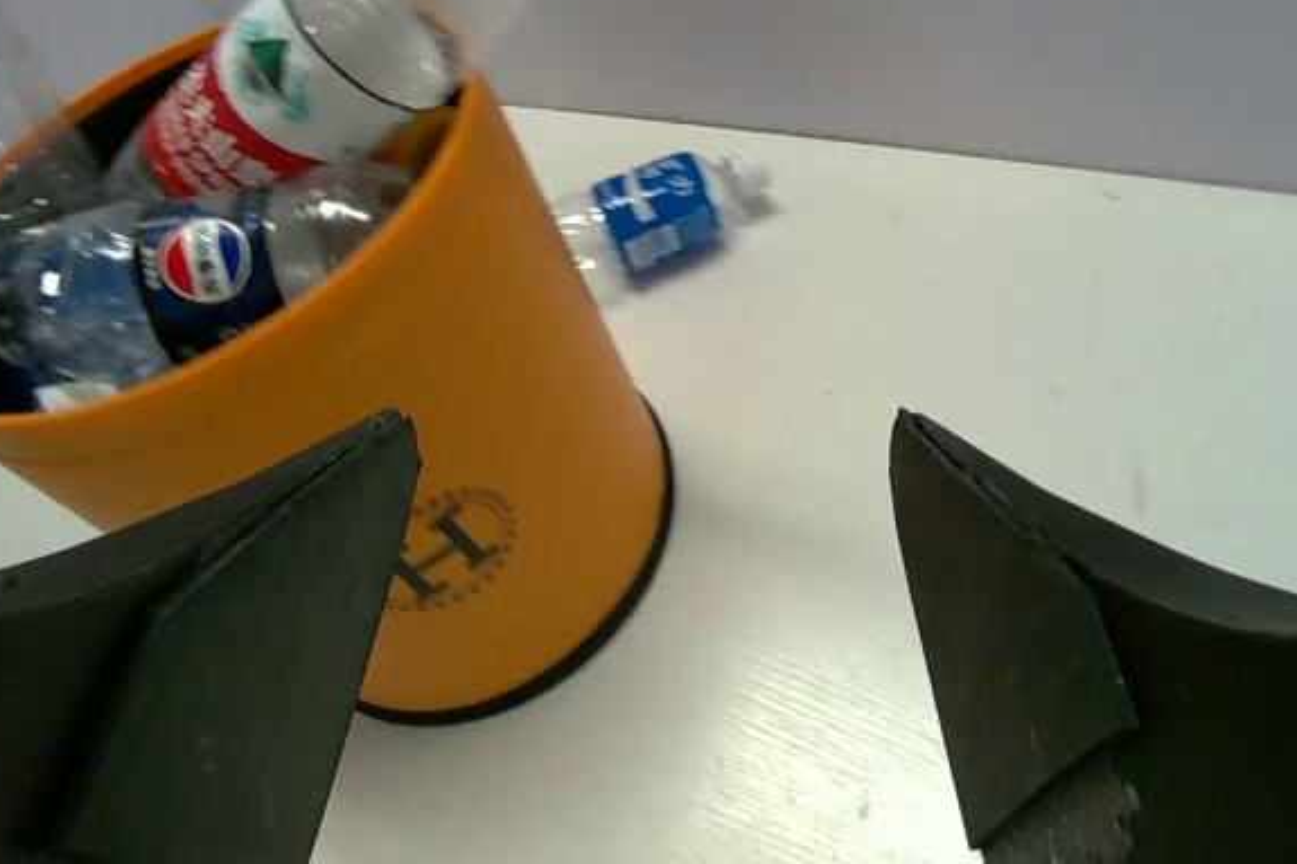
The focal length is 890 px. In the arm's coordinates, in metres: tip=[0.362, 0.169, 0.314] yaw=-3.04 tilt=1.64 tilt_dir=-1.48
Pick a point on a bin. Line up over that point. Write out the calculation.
Bin: at (513, 391)
Going straight down, the gripper lands at: (834, 853)
Offset right in the image ≈ -0.082 m
Offset up in the image ≈ 0.109 m
Image right, in the arm's axes = (cos(yaw), sin(yaw)) = (cos(-3.04), sin(-3.04)) = (-0.995, -0.101)
Image up, in the arm's axes = (-sin(yaw), cos(yaw)) = (0.101, -0.995)
Move = offset right * image right + offset up * image up = -0.082 * (-0.995, -0.101) + 0.109 * (0.101, -0.995) = (0.093, -0.100) m
New position = tip + move = (0.362, 0.169) + (0.093, -0.100) = (0.455, 0.069) m
Distance to move = sqrt(0.093^2 + (-0.100)^2) = 0.137 m
Lined up before moving (within 0.02 m)? 0.137 >= 0.02, so no
